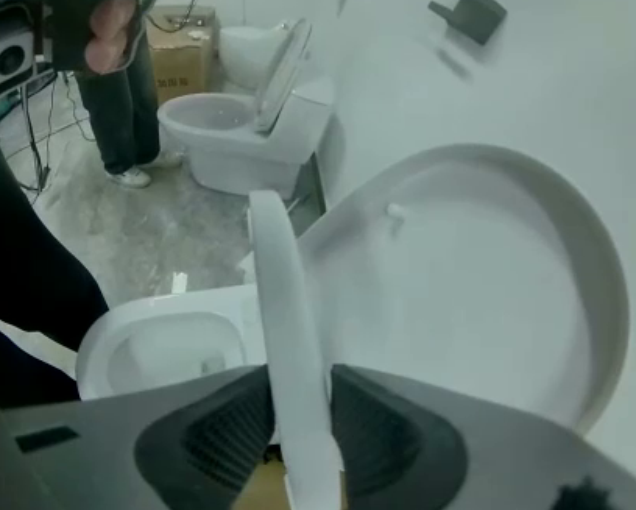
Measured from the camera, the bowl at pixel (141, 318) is 467 millimetres away.
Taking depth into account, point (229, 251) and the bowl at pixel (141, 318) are 565 millimetres apart.
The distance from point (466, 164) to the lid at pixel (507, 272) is 101 millimetres.
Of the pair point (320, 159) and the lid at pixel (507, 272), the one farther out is point (320, 159).
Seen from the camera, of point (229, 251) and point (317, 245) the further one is point (229, 251).
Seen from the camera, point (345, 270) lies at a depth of 366 millimetres.
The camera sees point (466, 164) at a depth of 187 millimetres.
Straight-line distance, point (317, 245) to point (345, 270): 65 millimetres.
